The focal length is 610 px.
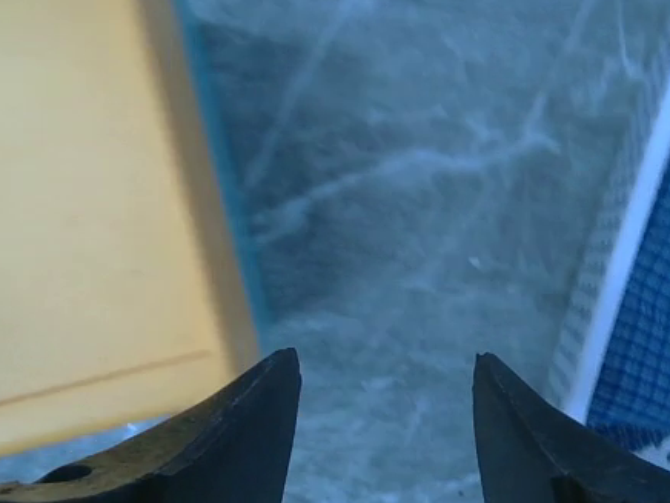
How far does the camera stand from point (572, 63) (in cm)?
33.0

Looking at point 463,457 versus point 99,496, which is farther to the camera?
point 463,457

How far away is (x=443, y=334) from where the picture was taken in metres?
0.330

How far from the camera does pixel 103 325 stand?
0.180 meters

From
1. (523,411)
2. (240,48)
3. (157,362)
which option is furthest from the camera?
(240,48)

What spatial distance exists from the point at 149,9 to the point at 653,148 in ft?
0.655

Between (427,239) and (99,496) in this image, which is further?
(427,239)

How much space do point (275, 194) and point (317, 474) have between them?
0.504 feet

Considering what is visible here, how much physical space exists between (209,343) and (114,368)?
2.8cm

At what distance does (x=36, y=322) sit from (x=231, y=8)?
20.7cm

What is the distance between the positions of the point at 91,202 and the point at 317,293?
0.534 feet

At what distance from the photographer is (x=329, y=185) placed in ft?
1.073

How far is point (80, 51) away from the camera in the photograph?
0.588 feet

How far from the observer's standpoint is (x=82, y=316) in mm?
180

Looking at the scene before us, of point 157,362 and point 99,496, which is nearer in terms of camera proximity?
point 99,496

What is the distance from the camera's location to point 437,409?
13.00 inches

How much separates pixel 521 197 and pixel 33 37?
9.50 inches

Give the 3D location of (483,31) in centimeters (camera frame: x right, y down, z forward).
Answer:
(8.1, -11.9, 32.8)

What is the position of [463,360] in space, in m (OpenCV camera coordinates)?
(0.072, 0.061, 0.330)

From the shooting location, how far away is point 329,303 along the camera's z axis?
1.075ft

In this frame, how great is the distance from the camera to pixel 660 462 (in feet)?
1.078

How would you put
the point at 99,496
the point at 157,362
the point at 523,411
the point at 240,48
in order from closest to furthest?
the point at 99,496 < the point at 523,411 < the point at 157,362 < the point at 240,48

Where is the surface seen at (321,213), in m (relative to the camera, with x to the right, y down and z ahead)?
(-0.006, -0.020, 0.327)
